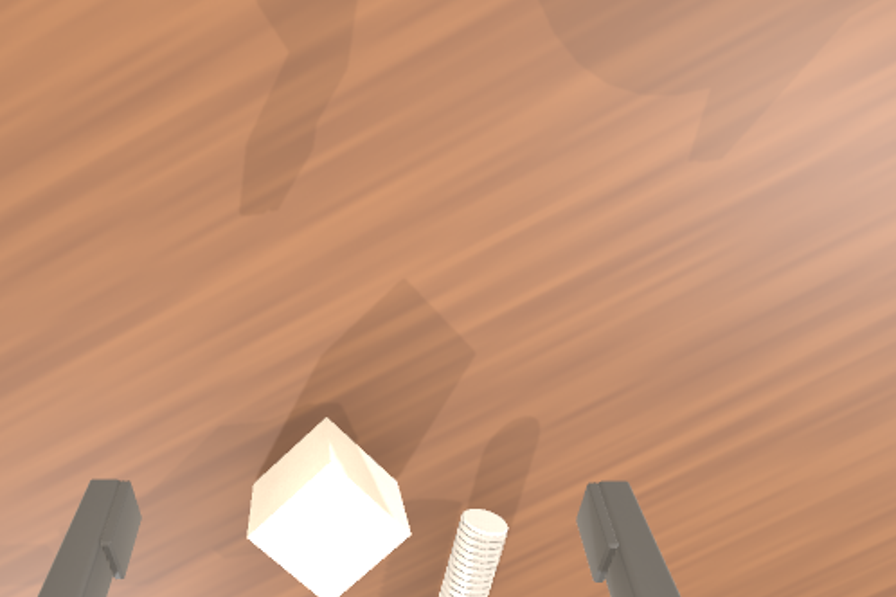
Prompt: In the direction the gripper is pointing, how far off is the cube at 326,511 (mm)? Just the number.
Response: 11

Prompt: In the direction the gripper is pointing, how far off is point 247,157 (mm)? Just the number.
Response: 61

Prompt: In the direction the gripper is pointing, how far off is point 317,324 (mm)? Just the number.
Response: 48

Prompt: In the direction the gripper is pointing, how far off is point 529,24 (mm)? Just the number.
Response: 76

